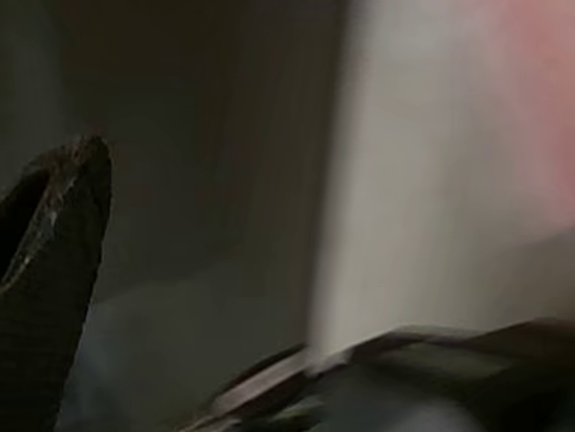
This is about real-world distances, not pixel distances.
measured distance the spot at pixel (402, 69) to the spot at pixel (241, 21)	17.1 cm
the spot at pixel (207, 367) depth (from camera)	115.5 cm
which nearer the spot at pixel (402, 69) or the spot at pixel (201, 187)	The spot at pixel (402, 69)
